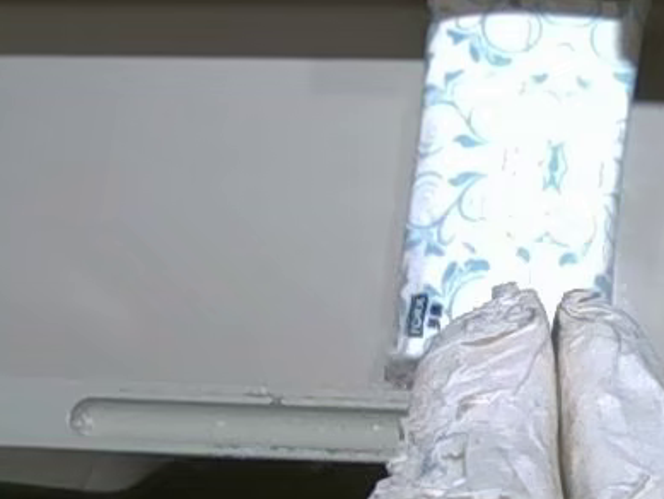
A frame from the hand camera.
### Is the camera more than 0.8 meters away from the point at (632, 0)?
No.

